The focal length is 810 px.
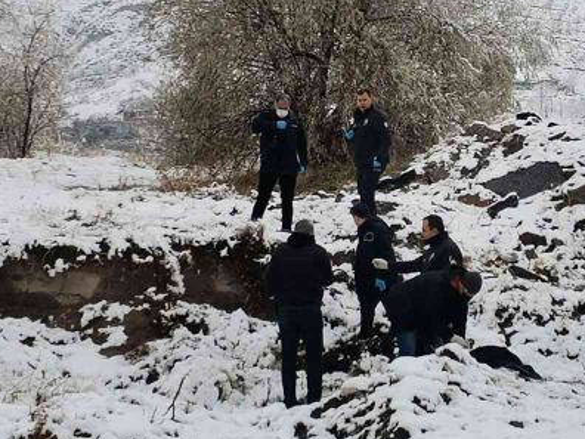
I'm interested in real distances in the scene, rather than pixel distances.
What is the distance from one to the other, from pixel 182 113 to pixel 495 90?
8637 millimetres

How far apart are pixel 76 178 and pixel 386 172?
7.04 m

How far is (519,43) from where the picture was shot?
22509mm

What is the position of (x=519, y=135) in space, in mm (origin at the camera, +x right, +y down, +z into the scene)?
(5276, -1961, 18351)

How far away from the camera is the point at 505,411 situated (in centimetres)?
768

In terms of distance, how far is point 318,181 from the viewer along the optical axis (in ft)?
62.6

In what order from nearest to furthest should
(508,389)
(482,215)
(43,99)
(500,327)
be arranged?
(508,389) → (500,327) → (482,215) → (43,99)

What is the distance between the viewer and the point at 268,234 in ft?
42.8

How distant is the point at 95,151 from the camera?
5552 cm

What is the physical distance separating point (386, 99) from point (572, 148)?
15.8 ft

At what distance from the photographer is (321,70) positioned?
20.2 metres

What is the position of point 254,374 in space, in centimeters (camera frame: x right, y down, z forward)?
(-46, 197, 1056)

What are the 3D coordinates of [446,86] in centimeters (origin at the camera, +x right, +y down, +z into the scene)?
(409, -354, 2111)

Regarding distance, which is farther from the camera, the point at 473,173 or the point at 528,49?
the point at 528,49

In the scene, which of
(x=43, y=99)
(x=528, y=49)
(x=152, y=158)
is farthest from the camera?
(x=43, y=99)

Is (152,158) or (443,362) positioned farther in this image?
(152,158)

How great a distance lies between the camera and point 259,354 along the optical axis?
11.1 meters

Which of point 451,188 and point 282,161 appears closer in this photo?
point 282,161

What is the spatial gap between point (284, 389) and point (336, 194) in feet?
27.2

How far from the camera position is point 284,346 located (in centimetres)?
932

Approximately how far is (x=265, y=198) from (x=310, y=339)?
4176 mm

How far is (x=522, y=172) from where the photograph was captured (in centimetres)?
1690

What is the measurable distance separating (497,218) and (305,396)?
736cm
